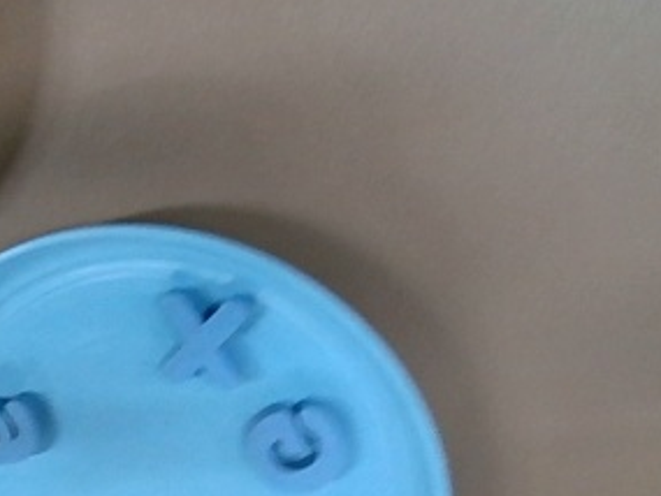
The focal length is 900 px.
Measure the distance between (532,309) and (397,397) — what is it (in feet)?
0.169

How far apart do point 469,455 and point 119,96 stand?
0.166 metres

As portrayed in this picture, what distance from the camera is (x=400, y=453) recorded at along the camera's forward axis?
0.295 metres

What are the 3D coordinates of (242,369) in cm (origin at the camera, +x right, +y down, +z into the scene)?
(-3.0, 4.1, 29.7)

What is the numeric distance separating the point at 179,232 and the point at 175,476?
0.095 meters

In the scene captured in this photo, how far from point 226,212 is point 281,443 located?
3.18 inches

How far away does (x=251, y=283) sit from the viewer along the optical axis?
284 millimetres

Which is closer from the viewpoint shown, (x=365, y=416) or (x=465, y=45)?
(x=465, y=45)

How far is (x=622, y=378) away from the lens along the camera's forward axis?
29.9 cm

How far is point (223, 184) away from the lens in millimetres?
288

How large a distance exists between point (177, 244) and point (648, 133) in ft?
0.468

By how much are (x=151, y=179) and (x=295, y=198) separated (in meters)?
0.047

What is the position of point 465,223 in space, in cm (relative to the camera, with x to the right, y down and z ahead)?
(4.1, -0.7, 28.9)

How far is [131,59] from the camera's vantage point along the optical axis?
280 millimetres

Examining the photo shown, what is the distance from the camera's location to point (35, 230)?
0.967 feet

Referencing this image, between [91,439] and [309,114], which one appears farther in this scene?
[91,439]

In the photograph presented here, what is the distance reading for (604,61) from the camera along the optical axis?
275 mm

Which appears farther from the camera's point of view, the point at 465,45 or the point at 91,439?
the point at 91,439

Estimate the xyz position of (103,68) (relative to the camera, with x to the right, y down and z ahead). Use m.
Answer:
(-0.072, -0.057, 0.281)

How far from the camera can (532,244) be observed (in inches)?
11.39

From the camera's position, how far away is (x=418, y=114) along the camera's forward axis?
281mm
